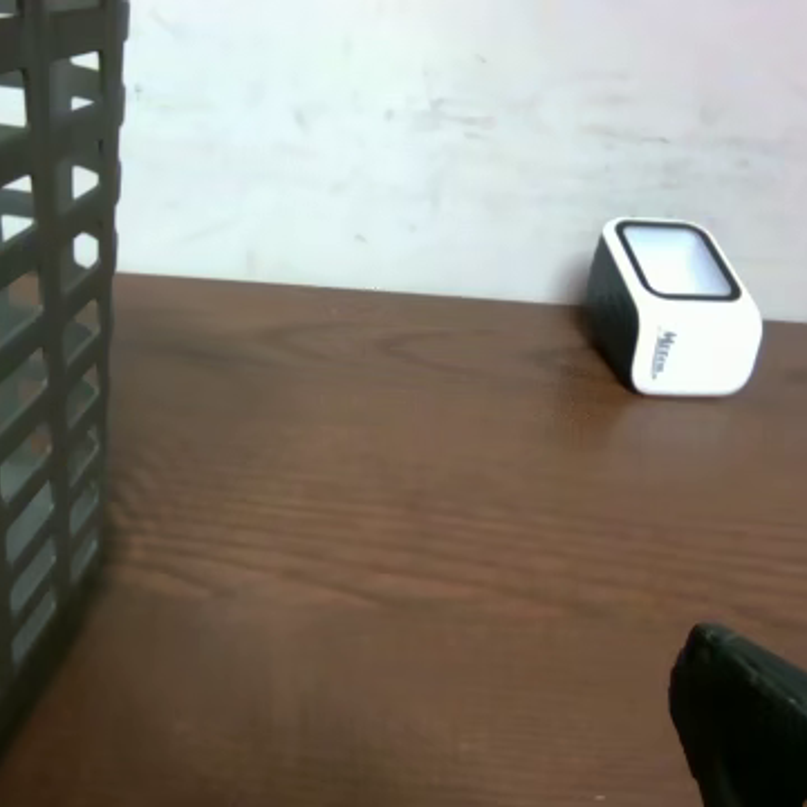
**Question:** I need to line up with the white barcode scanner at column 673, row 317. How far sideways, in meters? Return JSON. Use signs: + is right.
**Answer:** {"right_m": 0.224}

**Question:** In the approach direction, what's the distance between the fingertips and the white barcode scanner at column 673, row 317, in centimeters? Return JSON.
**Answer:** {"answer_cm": 36.9}

